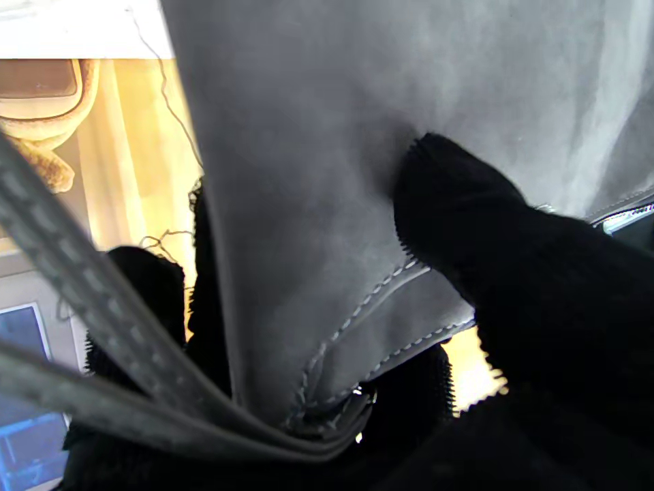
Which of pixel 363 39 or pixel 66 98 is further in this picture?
pixel 66 98

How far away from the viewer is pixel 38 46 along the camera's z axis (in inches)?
13.23

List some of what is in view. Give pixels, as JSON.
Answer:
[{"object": "strap", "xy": [69, 286]}]

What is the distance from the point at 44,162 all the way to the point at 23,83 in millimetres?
86

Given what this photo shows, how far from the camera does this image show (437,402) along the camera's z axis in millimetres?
99

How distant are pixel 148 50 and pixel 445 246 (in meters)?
0.448

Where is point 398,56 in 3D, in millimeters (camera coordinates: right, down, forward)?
(19, -50, 101)

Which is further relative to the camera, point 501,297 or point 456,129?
point 456,129

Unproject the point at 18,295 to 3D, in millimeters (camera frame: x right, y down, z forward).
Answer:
(-328, 53, 368)

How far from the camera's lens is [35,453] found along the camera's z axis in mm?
388

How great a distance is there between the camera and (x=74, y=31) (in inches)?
12.52

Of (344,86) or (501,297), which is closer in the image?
(501,297)

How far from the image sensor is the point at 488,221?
7.5 cm

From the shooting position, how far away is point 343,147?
3.74 inches

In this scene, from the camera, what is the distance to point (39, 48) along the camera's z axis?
1.129 ft

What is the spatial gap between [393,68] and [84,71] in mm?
445

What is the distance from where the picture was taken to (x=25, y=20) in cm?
28.2

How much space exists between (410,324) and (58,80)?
470 mm
